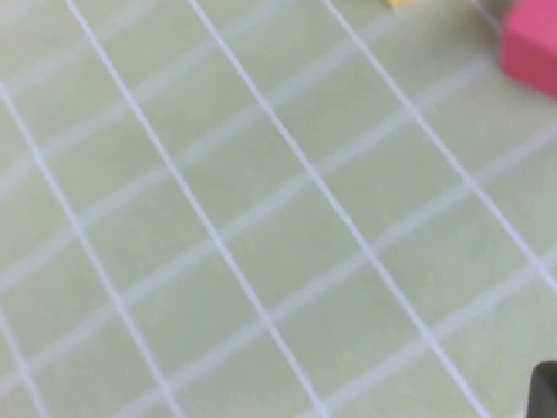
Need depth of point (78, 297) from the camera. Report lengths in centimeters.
approx. 34.8 cm
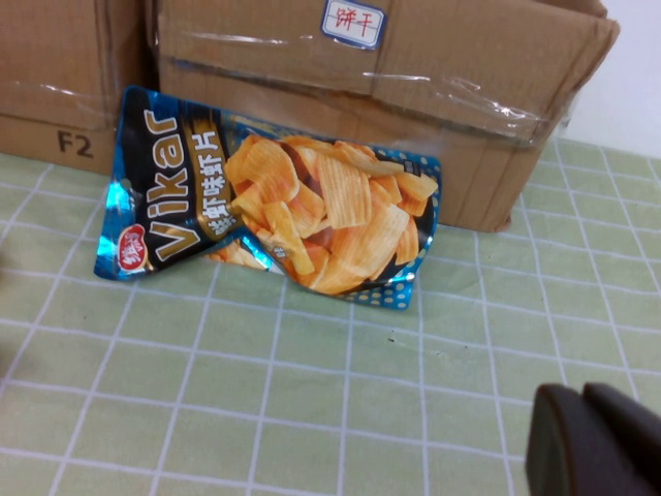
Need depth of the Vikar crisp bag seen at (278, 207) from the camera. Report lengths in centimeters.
approx. 40.5 cm
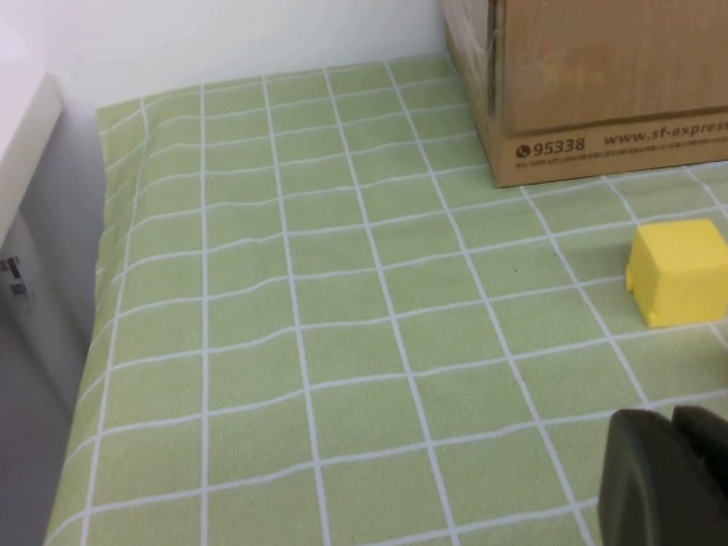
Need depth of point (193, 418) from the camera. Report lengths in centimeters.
approx. 34.0 cm
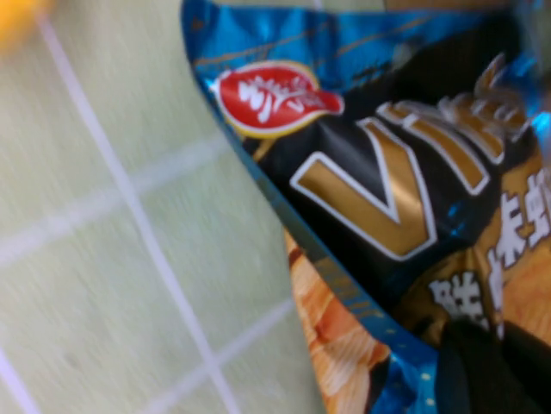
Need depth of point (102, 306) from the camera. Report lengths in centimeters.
approx. 12.0 cm
